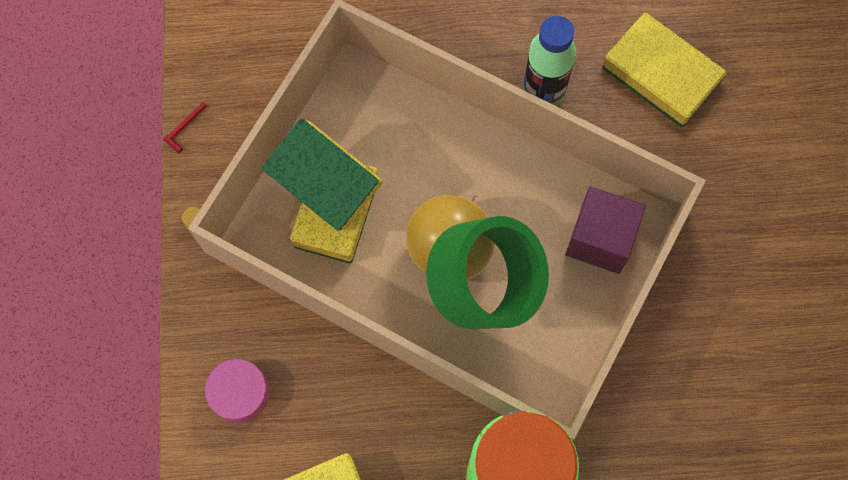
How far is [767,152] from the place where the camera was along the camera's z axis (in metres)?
1.040

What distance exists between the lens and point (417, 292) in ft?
3.284

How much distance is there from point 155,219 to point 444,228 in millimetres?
1172

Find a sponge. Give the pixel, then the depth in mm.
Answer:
(322, 174), 951 mm

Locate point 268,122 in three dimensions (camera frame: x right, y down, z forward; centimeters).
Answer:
(-14.3, -10.8, 98.5)

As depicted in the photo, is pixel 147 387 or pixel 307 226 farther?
pixel 147 387

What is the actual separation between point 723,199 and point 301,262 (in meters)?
0.406

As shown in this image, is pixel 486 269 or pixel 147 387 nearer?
pixel 486 269

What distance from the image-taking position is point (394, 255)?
101.2 cm

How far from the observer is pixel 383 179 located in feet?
3.394

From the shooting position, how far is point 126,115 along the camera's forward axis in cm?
204.9

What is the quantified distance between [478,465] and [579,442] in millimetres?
180

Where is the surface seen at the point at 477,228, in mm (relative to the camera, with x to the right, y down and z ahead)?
(44, -9, 882)

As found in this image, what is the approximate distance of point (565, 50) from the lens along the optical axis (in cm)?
95.8

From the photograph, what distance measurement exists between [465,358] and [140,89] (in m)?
1.292

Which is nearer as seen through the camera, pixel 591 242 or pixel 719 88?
pixel 591 242

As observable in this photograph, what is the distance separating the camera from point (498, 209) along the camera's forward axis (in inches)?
40.31

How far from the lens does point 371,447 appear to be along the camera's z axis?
0.963 m
